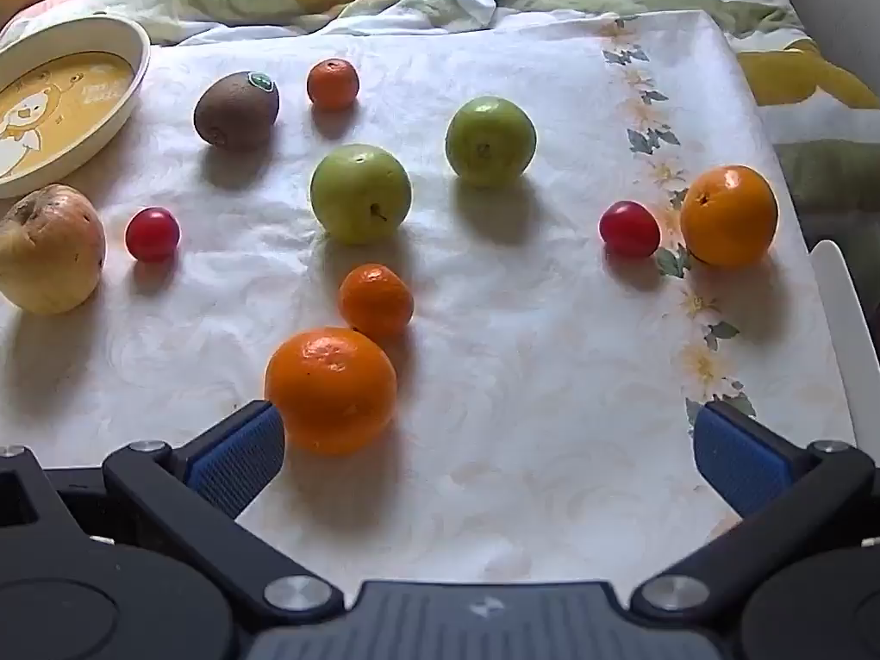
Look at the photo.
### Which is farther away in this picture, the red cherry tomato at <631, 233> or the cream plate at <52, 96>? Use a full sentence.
Looking at the red cherry tomato at <631, 233> and the cream plate at <52, 96>, the one further back is the cream plate.

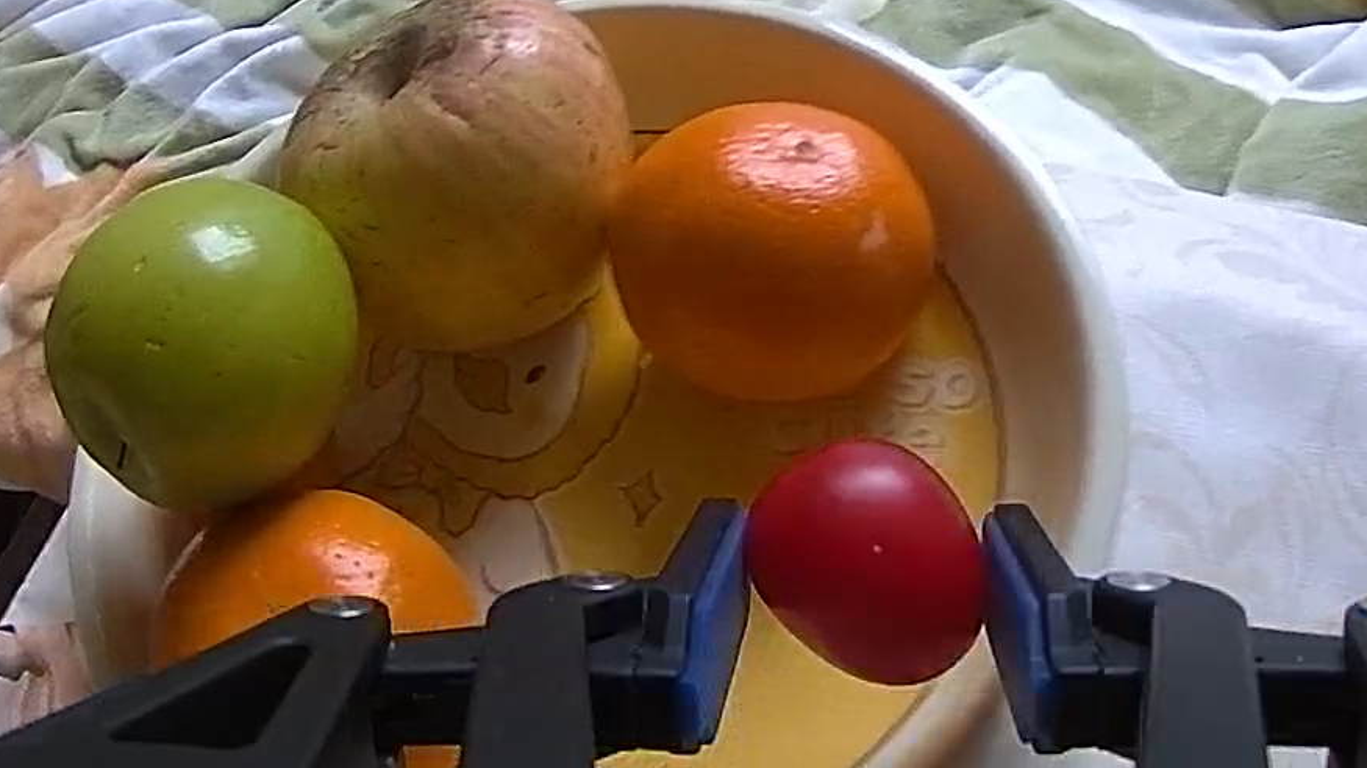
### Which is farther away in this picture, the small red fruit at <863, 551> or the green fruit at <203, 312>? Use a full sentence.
Looking at the small red fruit at <863, 551> and the green fruit at <203, 312>, the one further back is the green fruit.

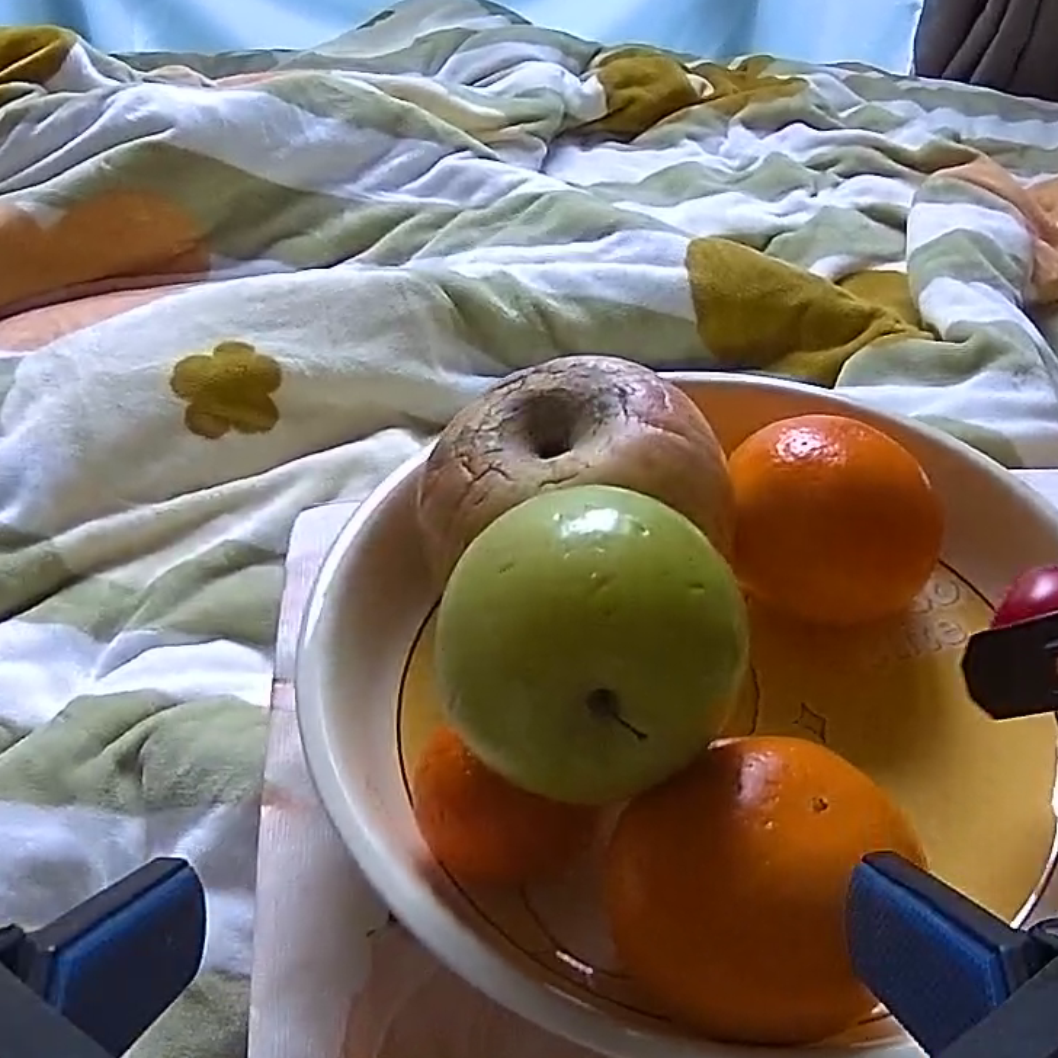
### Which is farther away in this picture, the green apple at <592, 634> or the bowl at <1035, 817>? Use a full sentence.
Looking at the green apple at <592, 634> and the bowl at <1035, 817>, the one further back is the bowl.

